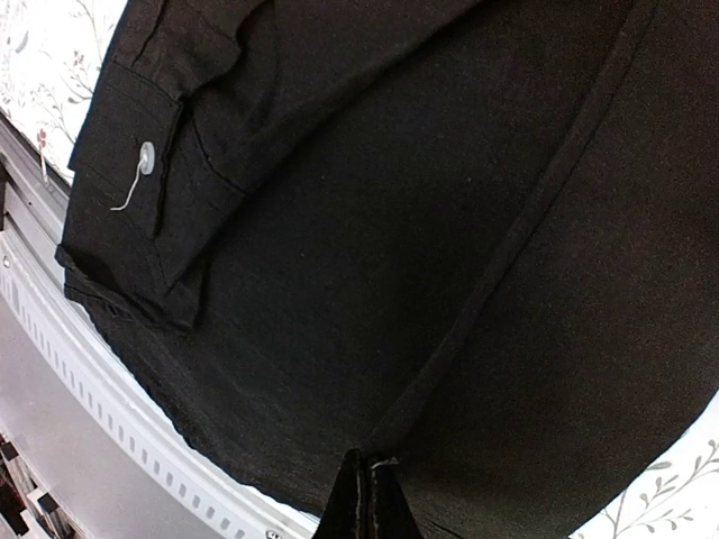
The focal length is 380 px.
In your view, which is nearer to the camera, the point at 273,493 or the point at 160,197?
the point at 160,197

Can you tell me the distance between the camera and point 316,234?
4.46 inches

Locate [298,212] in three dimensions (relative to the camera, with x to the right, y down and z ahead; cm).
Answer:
(-1.9, -1.6, 11.3)

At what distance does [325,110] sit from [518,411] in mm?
106

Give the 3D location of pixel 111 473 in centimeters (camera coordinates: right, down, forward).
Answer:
(-19.7, 16.2, 22.7)

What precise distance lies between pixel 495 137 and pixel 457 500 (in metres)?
0.124

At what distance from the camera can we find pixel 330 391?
0.126 m

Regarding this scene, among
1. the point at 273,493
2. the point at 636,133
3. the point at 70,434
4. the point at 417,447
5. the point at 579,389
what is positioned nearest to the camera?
the point at 636,133

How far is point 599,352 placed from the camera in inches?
3.68

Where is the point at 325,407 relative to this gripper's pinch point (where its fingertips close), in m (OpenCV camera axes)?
(-0.014, -0.003, 0.035)

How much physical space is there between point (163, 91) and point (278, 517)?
0.647 ft

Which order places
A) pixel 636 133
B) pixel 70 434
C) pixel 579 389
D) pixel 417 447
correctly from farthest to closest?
pixel 70 434, pixel 417 447, pixel 579 389, pixel 636 133

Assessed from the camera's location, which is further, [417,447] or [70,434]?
[70,434]

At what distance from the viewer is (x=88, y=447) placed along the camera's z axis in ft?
0.759

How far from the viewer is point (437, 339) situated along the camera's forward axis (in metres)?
0.109

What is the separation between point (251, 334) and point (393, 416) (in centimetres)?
5.7

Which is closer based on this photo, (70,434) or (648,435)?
(648,435)

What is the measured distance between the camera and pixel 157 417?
176 millimetres

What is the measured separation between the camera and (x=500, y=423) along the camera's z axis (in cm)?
10.9

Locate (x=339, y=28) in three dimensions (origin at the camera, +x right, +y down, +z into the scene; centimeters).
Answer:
(-0.6, -6.5, 9.1)

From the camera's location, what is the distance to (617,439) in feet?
0.319

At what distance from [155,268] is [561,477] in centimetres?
16.8

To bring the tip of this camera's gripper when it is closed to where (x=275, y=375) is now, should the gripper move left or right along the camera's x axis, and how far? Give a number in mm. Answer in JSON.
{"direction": "left", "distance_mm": 32}

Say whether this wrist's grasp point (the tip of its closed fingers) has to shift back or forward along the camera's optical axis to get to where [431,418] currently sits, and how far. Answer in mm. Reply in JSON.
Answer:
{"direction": "forward", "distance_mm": 22}

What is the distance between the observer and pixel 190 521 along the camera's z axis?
0.200 m

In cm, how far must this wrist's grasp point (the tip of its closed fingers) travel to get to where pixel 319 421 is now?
4.2

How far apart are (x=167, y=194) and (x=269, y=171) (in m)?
0.042
